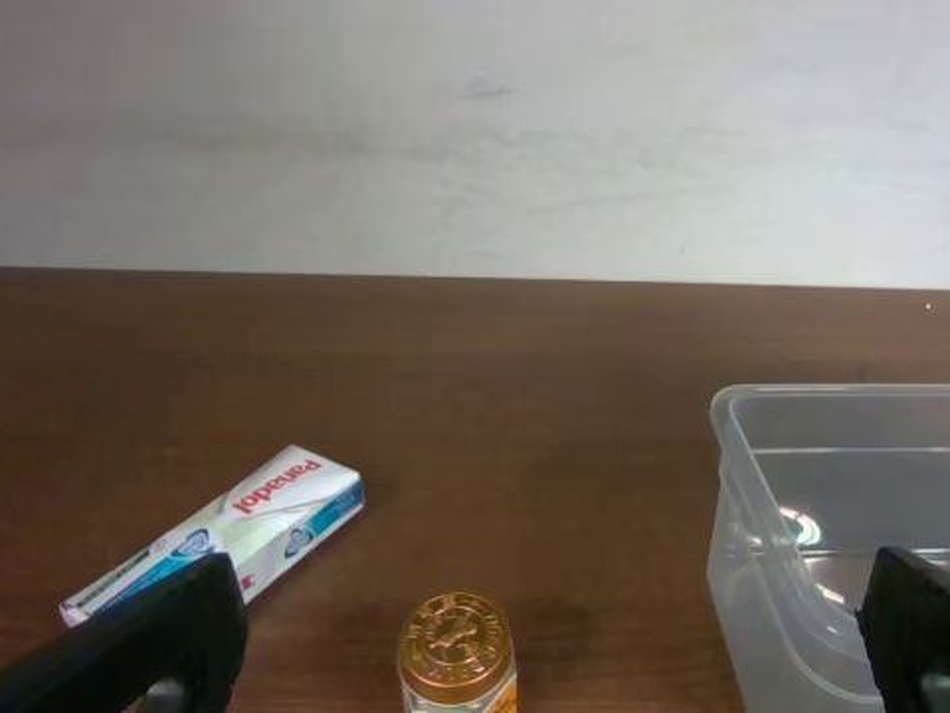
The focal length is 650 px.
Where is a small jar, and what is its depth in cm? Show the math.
Location: (460, 674)
Opposite edges: (398, 652), (513, 652)
Size in pixels = 513 - 398 = 115 px
True size ~ 4.0 cm
Depth = focal length * true size / size in pixels = 650 * 4.0 / 115 = 22.6 cm
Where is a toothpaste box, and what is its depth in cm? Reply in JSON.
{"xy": [291, 504], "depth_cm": 31.1}
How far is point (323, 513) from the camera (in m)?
0.319
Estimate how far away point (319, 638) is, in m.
0.280
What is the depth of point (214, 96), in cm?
55.8
